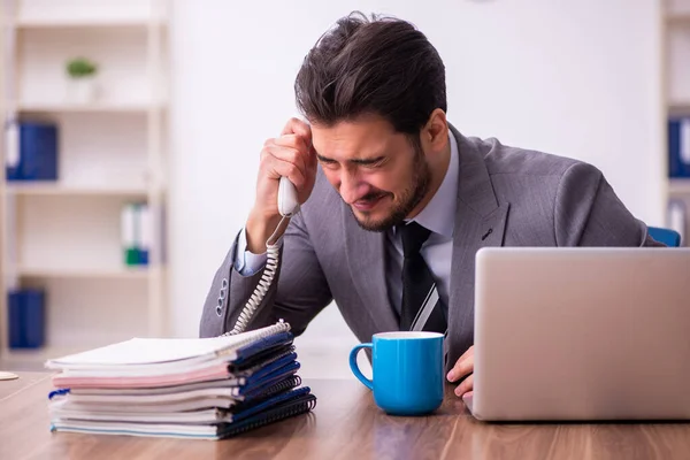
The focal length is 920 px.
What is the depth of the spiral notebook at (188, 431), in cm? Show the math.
Opposite edges: (51, 430), (315, 398)
Actual size ≈ 34.7 cm
Size in pixels = √((315 − 51)² + (430 − 398)²) = 266 px
Distance from the camera = focal length × actual size / size in pixels = 920 × 34.7 / 266 = 120.0 cm
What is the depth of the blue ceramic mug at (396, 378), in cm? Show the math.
Opposite edges: (349, 366), (444, 366)
Actual size ≈ 13.2 cm
Size in pixels = 444 − 349 = 95 px
Distance from the camera = focal length × actual size / size in pixels = 920 × 13.2 / 95 = 127.8 cm
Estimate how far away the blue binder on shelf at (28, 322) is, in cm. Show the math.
Opposite edges: (26, 288), (26, 348)
Actual size ≈ 29.8 cm
Size in pixels = 348 − 288 = 60 px
Distance from the camera = focal length × actual size / size in pixels = 920 × 29.8 / 60 = 456.9 cm
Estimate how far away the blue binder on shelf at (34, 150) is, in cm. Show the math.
Opposite edges: (31, 121), (31, 180)
Actual size ≈ 28.7 cm
Size in pixels = 180 − 121 = 59 px
Distance from the camera = focal length × actual size / size in pixels = 920 × 28.7 / 59 = 447.5 cm
